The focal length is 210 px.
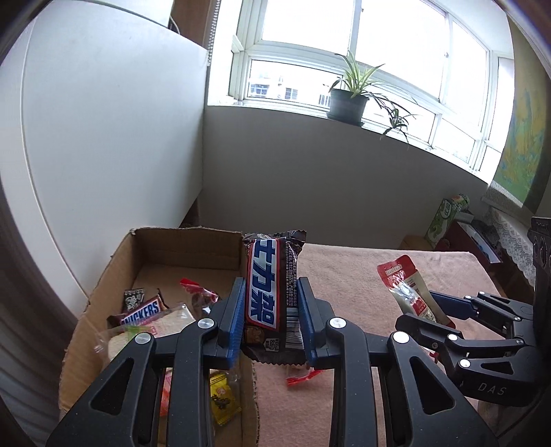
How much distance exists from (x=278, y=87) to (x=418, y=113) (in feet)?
3.73

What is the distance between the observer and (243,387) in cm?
14.5

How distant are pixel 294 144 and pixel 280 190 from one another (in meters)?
0.18

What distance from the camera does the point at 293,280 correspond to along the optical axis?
0.371 ft

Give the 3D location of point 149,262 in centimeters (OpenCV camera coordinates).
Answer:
(-18.1, 5.1, 27.5)

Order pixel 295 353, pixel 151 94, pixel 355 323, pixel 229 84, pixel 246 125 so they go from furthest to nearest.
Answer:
1. pixel 229 84
2. pixel 246 125
3. pixel 151 94
4. pixel 355 323
5. pixel 295 353

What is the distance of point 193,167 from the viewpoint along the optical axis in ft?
2.04

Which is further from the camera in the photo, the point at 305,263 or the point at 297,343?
the point at 305,263

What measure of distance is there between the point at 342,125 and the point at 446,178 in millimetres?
609

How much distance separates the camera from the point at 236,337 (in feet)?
0.25

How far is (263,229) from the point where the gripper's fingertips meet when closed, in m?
0.75

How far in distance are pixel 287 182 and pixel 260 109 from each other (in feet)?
0.93

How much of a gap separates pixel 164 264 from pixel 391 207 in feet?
2.93

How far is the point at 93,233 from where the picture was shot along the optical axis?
0.694ft

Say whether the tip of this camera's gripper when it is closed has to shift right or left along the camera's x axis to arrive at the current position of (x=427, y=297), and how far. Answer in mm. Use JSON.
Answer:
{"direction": "right", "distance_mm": 147}

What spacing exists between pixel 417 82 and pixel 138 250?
196.8 cm

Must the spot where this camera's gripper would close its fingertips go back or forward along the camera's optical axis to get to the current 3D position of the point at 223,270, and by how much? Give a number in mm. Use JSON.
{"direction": "forward", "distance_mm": 161}

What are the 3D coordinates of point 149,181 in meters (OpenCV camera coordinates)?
(-0.243, -0.094, 0.366)

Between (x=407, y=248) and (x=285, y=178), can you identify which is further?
(x=407, y=248)

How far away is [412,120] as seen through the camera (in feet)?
4.14

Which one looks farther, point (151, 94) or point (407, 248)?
point (407, 248)

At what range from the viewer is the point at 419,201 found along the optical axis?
0.81m

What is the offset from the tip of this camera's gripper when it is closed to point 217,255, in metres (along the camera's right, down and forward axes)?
(-0.073, 0.003, 0.150)

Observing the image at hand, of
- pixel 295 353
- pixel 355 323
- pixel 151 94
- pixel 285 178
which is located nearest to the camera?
pixel 295 353

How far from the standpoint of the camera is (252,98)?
1.24 metres

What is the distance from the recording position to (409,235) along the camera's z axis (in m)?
0.93

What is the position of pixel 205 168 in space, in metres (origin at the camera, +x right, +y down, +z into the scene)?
(-0.240, -0.218, 0.728)
